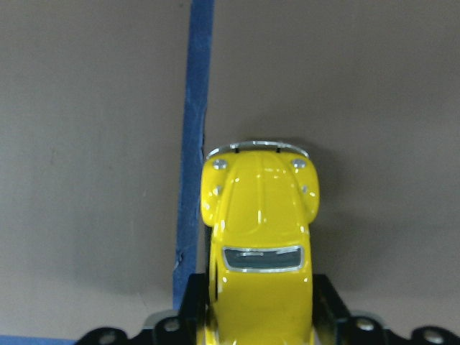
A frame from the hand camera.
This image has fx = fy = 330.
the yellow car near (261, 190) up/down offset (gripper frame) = Up by 5 centimeters.
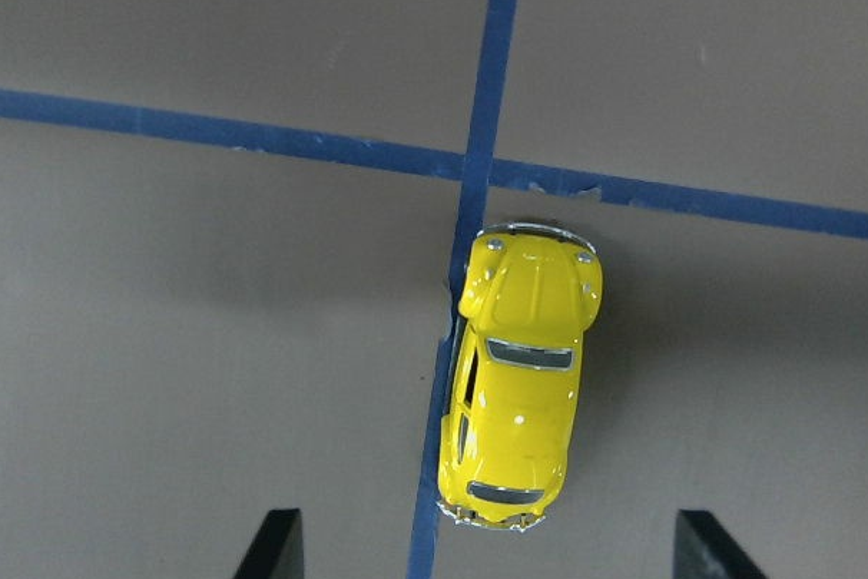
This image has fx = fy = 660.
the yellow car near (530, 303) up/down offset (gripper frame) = Up by 5 centimeters.
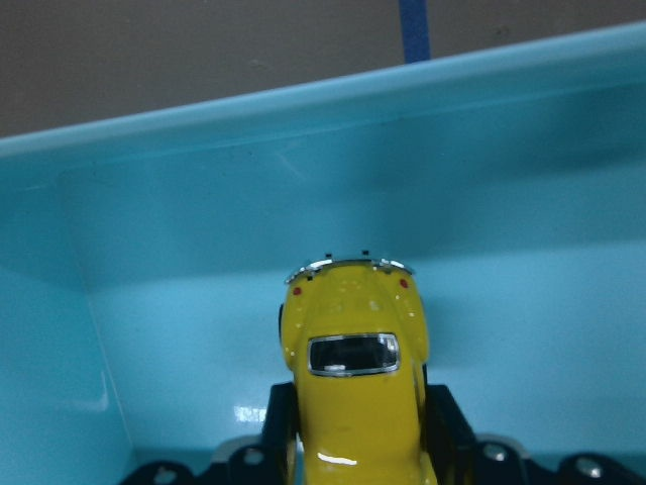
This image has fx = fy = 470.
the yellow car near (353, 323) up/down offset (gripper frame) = Up by 3 centimeters.
